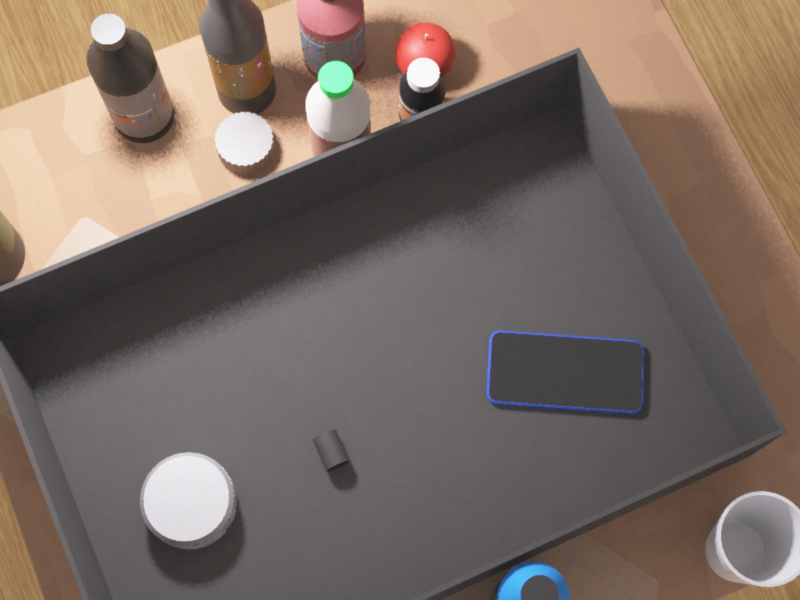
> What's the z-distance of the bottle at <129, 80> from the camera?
1.23 metres
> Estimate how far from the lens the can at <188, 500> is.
1.22 metres
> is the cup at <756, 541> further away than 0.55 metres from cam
yes
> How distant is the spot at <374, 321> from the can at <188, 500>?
0.25 metres
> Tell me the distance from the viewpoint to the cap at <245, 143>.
1.33 metres
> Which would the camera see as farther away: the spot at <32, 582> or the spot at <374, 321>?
the spot at <32, 582>
